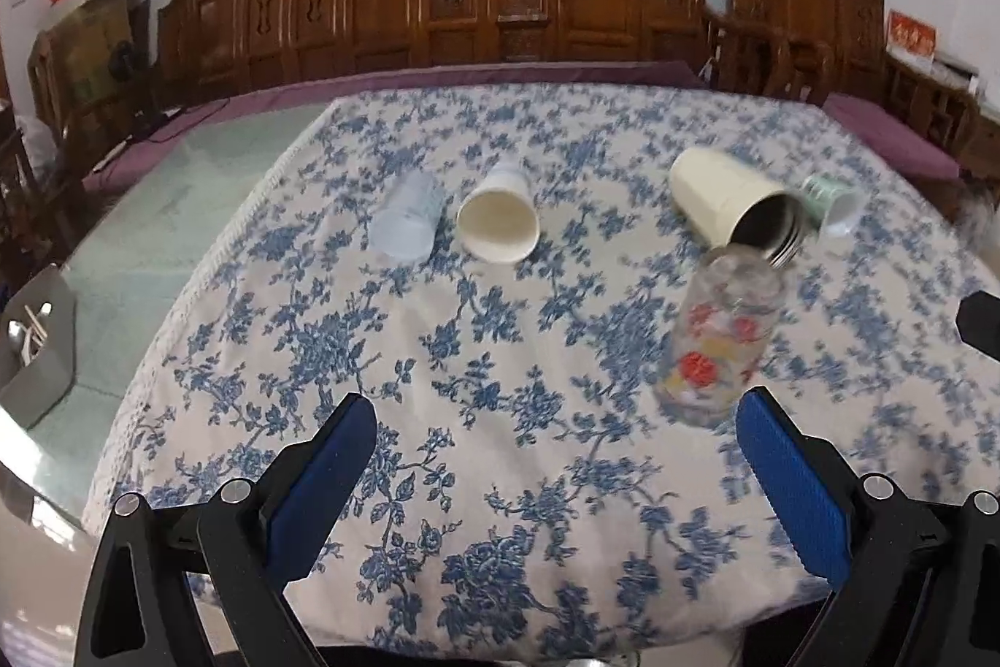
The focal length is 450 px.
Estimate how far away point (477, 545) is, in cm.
20.8
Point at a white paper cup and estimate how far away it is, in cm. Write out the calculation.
Pixel: (499, 228)
Opposite edges: (473, 254), (529, 189)
Span in pixels = √((529 - 473)² + (254 - 189)²) = 86 px
True span ≈ 7.4 cm
Depth = focal length × true span / span in pixels = 450 × 7.4 / 86 = 38.7 cm
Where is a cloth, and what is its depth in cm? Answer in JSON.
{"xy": [528, 511], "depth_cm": 22.3}
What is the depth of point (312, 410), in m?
0.263
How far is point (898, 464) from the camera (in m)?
0.230
